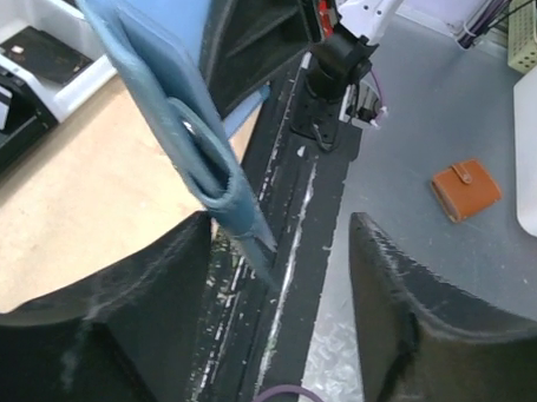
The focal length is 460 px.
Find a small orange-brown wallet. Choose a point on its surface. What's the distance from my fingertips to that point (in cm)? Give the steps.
Where the fingertips would meet: at (281, 222), depth ≈ 14.8 cm
Small orange-brown wallet: at (464, 188), depth ≈ 70.9 cm
Ahead = object depth − fingertip depth = 70.9 − 14.8 = 56.1 cm
Right of the fingertips ≈ 25.2 cm
Down from the fingertips ≈ 4.1 cm
Total distance = √(ahead² + right² + down²) = √(56.1² + 25.2² + 4.1²) = 61.6 cm
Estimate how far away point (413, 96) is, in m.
0.80
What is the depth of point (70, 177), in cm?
55.4
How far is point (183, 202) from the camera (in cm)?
58.5
